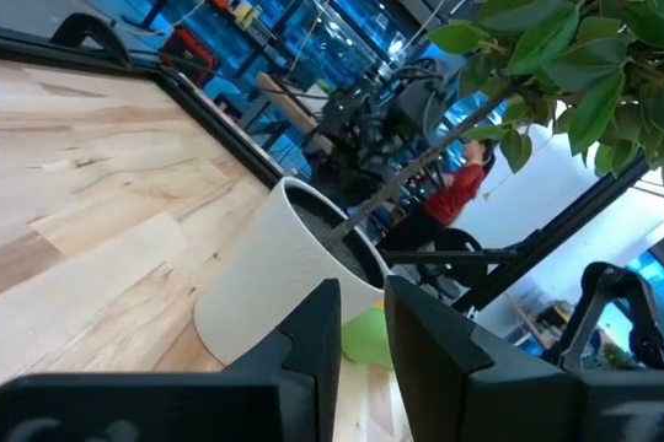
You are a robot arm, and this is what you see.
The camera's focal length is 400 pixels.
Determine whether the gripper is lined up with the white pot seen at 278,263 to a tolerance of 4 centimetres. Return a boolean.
False
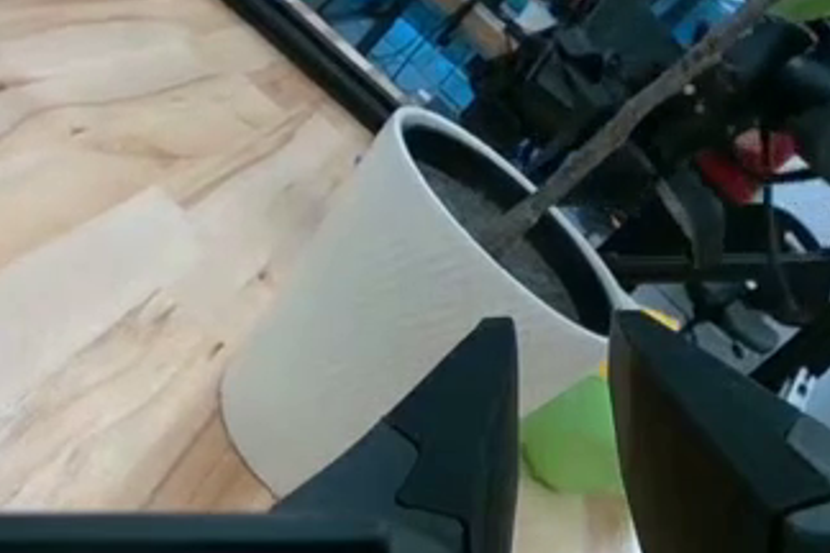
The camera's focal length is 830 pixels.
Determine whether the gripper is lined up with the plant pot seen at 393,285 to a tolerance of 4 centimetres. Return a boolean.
False
